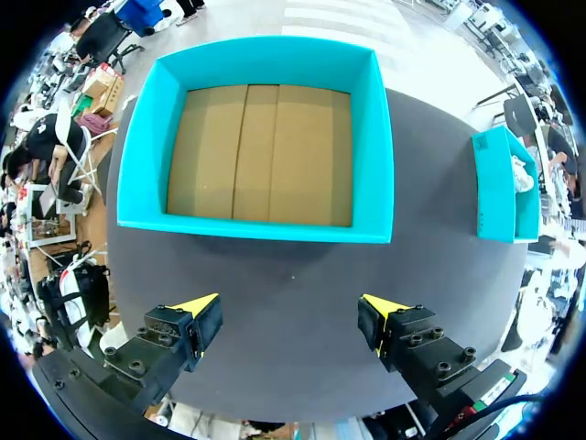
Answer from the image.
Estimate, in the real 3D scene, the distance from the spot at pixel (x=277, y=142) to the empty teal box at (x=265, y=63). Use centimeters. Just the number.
15.7
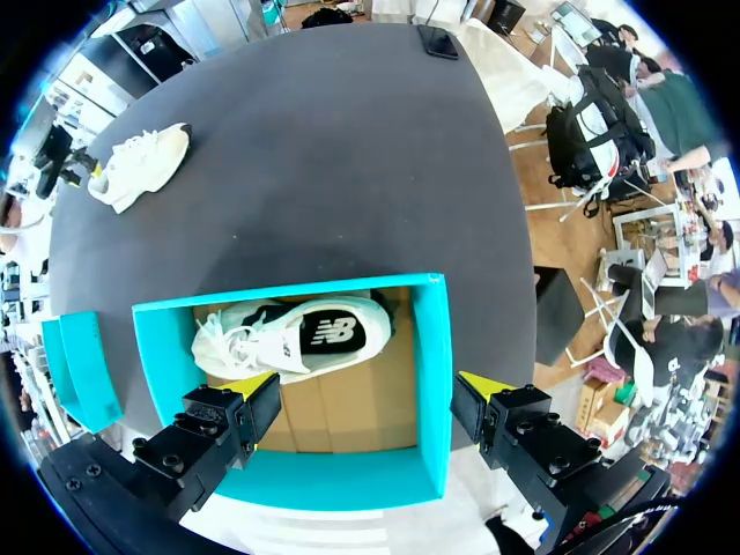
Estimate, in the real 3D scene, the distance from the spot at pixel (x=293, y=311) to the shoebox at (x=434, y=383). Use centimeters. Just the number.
17.6
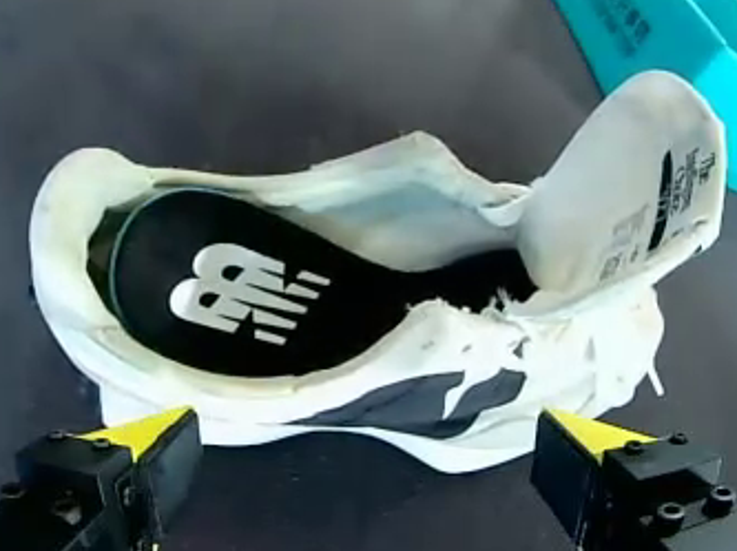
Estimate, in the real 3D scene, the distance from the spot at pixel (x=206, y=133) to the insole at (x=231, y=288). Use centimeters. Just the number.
15.4
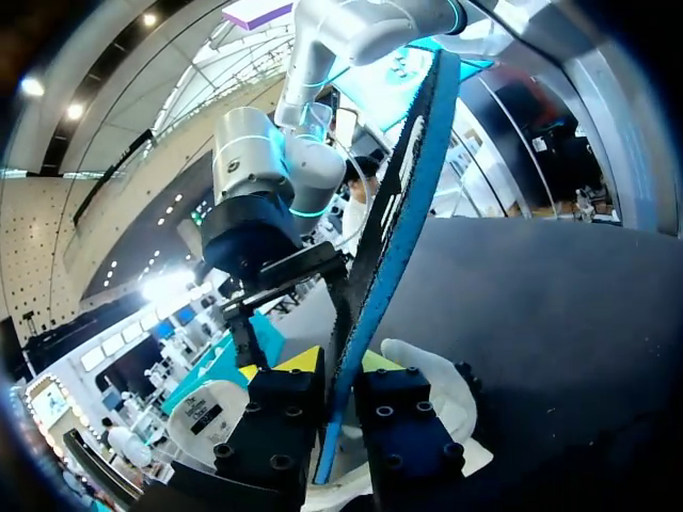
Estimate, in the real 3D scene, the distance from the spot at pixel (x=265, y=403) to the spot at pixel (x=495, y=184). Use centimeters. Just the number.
202.5
